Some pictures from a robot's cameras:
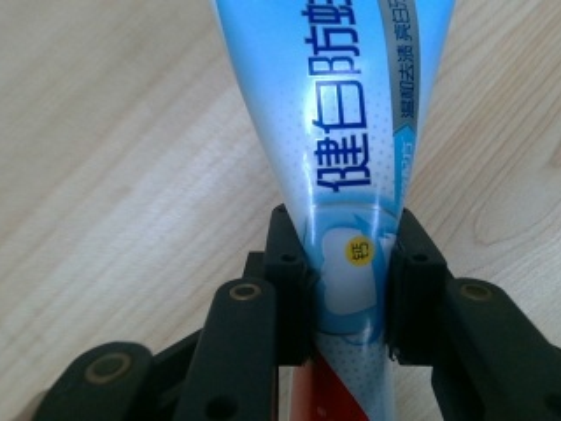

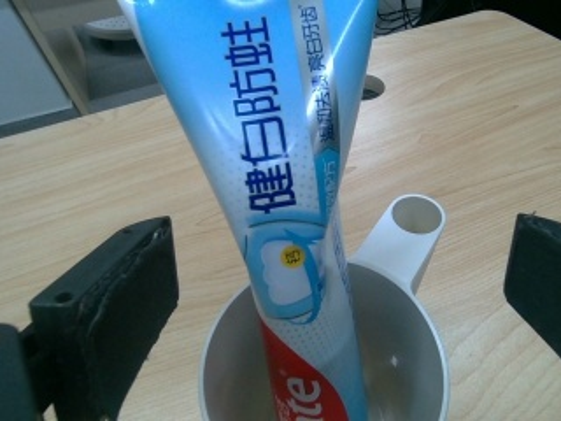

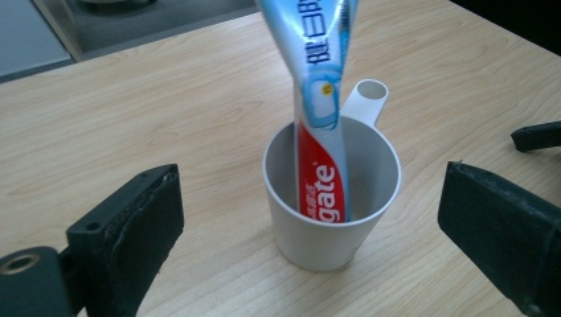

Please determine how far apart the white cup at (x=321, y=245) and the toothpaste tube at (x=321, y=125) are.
Roughly 7.8 centimetres.
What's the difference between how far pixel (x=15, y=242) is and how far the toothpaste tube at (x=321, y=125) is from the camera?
9.9 centimetres.
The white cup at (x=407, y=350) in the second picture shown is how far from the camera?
That's 13.8 centimetres.
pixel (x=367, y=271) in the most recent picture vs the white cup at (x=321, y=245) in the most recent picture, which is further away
Pixel (x=367, y=271) in the most recent picture, I'd say.
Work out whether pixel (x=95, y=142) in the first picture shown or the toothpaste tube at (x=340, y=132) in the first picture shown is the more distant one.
Pixel (x=95, y=142) in the first picture shown is further.
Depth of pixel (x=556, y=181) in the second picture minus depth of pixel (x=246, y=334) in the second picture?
I'd say 13.6 centimetres.
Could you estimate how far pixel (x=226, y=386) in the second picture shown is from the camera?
Its depth is about 13.2 centimetres.
